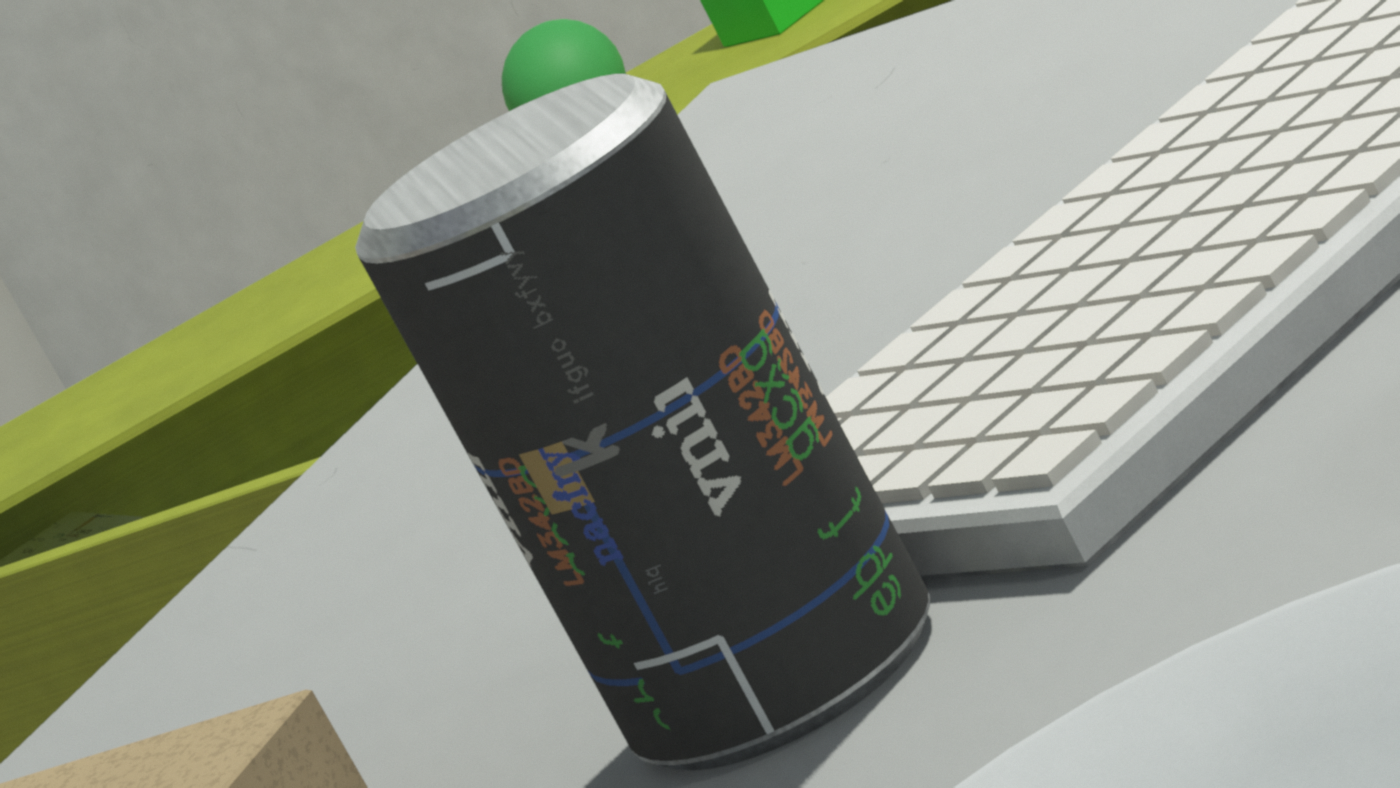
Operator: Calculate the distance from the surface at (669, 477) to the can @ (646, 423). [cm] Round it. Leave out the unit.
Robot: 1
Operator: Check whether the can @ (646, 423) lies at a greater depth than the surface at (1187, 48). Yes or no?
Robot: no
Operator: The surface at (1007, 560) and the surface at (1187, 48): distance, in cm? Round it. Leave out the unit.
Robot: 32
